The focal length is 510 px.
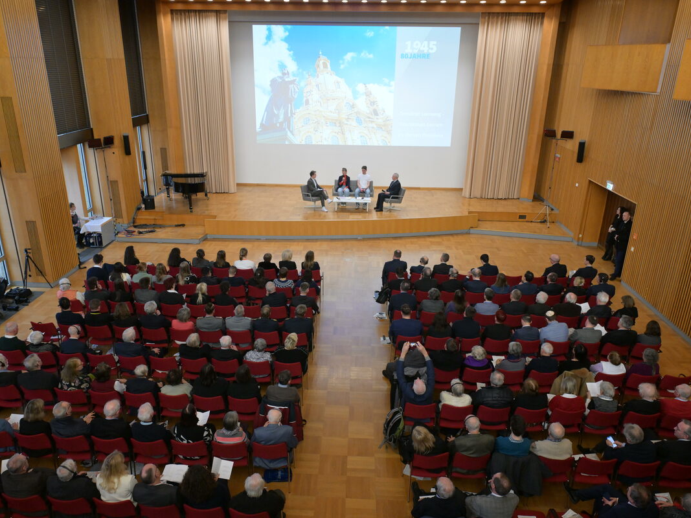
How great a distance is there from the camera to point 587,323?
7.47 metres

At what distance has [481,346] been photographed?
7303 millimetres

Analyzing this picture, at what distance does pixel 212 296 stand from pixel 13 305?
4.48 metres

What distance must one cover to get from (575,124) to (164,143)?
13.2 meters

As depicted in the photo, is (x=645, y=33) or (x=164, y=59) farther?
(x=164, y=59)

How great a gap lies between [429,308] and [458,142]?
435 inches

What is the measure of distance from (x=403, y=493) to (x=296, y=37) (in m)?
14.9

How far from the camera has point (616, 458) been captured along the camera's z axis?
5.25 meters

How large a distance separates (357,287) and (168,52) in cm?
1062

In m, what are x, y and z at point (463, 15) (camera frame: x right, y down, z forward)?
(3.75, -7.77, 16.38)

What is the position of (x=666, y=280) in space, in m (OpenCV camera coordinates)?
(6.23, 0.42, 10.07)

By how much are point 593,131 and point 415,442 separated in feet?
37.8

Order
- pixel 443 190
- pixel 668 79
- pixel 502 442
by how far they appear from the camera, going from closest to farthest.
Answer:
1. pixel 502 442
2. pixel 668 79
3. pixel 443 190

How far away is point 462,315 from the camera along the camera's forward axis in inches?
322

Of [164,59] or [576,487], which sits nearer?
[576,487]

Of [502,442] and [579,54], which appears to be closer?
[502,442]

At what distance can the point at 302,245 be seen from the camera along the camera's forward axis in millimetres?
13832

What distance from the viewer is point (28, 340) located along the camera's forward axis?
23.5ft

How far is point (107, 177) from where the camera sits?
47.5ft

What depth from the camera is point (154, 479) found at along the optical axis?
4431 mm

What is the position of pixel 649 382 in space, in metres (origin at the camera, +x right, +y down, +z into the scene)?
(3.87, 1.57, 6.58)

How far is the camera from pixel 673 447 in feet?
17.0

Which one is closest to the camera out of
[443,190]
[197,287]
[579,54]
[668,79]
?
[197,287]
